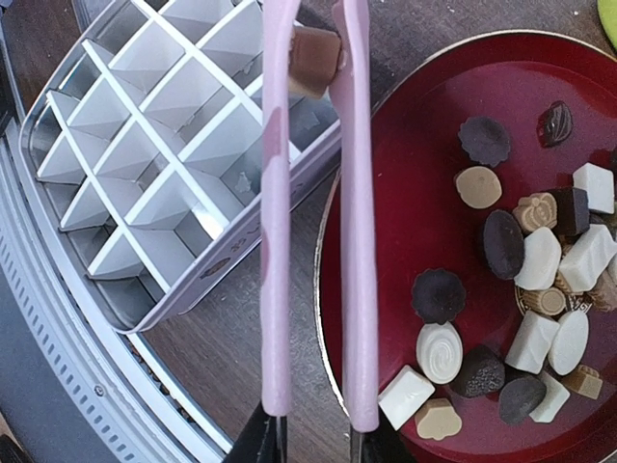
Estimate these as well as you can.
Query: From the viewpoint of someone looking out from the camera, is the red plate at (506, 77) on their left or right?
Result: right
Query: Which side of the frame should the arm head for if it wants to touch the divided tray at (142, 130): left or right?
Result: left
